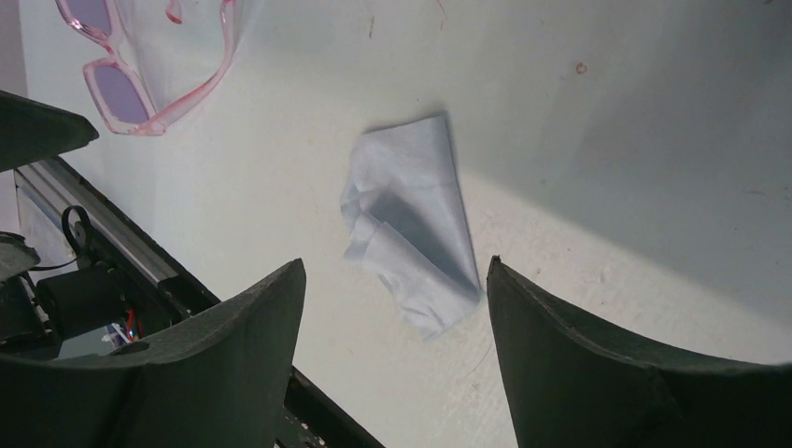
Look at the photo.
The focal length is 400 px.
the cloth at (403, 210) longest visible dimension ... 11.7 cm
